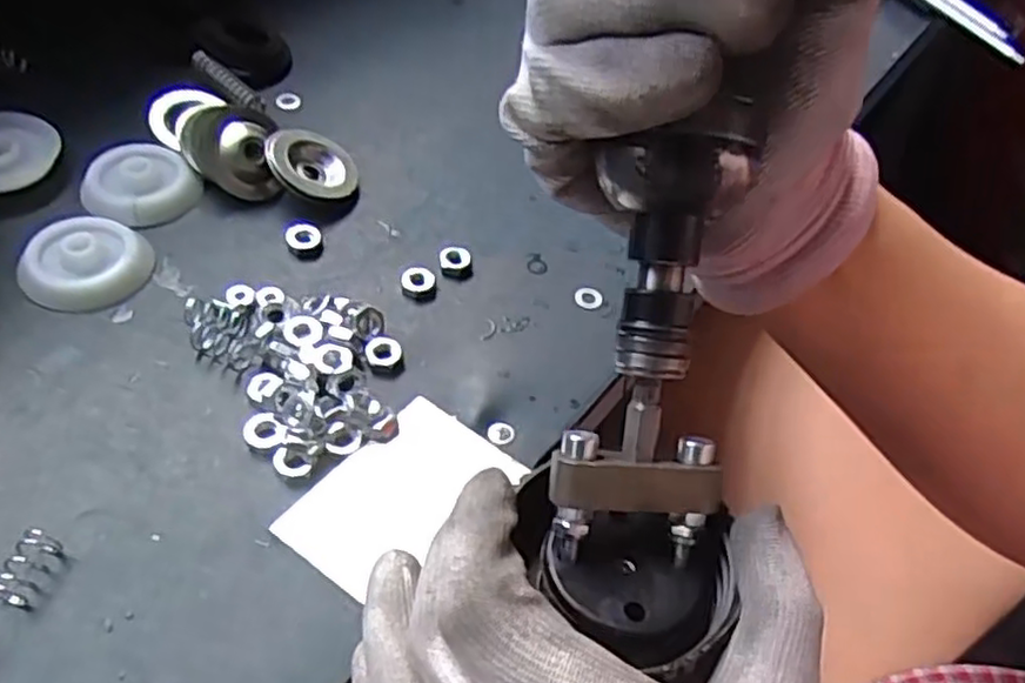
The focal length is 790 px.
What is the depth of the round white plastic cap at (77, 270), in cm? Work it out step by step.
Endpoints: (17, 264), (155, 264)
Actual size ≈ 5.6 cm
Size in the image = 155 − 17 = 138 px
Depth = focal length × actual size ÷ size in the image = 790 × 5.6 ÷ 138 = 32.1 cm
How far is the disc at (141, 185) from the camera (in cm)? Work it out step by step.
Endpoints: (79, 187), (203, 188)
Actual size ≈ 5.5 cm
Size in the image = √((203 − 79)² + (188 − 187)²) = 124 px
Depth = focal length × actual size ÷ size in the image = 790 × 5.5 ÷ 124 = 35.0 cm
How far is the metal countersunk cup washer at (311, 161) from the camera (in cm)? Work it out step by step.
Endpoints: (264, 144), (358, 187)
Actual size ≈ 4.7 cm
Size in the image = √((358 − 264)² + (187 − 144)²) = 103 px
Depth = focal length × actual size ÷ size in the image = 790 × 4.7 ÷ 103 = 36.0 cm
